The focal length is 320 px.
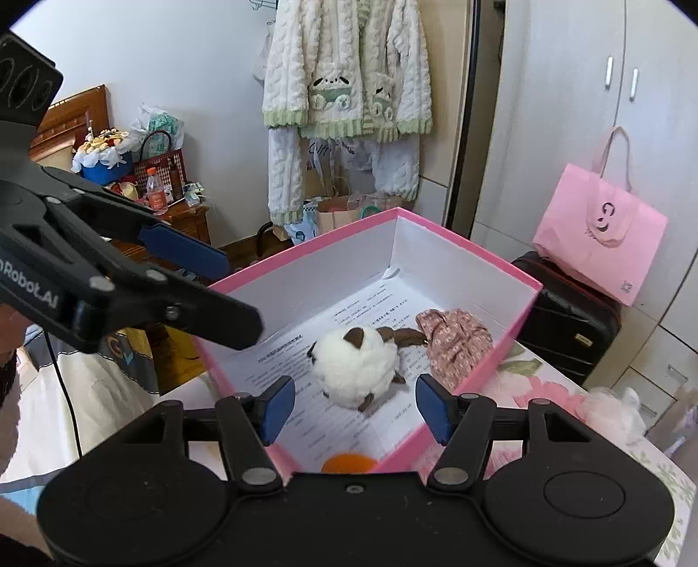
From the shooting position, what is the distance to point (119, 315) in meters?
0.074

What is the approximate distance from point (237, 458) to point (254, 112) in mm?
1560

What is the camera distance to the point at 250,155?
136.2 centimetres

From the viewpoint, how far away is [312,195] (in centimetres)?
144.0

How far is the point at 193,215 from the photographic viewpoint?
100.9 cm

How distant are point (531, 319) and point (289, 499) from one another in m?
0.842

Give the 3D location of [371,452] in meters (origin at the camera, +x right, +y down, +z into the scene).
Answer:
(0.016, 0.129, 0.271)

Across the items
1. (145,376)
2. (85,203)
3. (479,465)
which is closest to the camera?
(479,465)

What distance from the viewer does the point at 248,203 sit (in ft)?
4.940

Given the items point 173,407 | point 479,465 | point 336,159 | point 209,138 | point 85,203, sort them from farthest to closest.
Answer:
point 336,159 → point 209,138 → point 85,203 → point 173,407 → point 479,465

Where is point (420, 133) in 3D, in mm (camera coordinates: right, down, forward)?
(220, -575, 944)

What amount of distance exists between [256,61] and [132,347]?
1254mm

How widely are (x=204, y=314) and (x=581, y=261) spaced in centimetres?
82.8

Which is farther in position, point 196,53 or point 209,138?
point 209,138

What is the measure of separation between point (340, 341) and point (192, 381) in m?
0.177

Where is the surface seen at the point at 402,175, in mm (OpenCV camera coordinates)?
(183, -503, 1153)

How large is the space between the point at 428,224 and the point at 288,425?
0.271 metres

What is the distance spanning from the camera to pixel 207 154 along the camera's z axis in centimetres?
123.2

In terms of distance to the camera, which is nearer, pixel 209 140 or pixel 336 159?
pixel 209 140

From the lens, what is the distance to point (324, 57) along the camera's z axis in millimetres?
710

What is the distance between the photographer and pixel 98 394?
543 mm

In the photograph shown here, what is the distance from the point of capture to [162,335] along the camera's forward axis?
113.9 centimetres

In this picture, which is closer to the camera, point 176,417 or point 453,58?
point 176,417
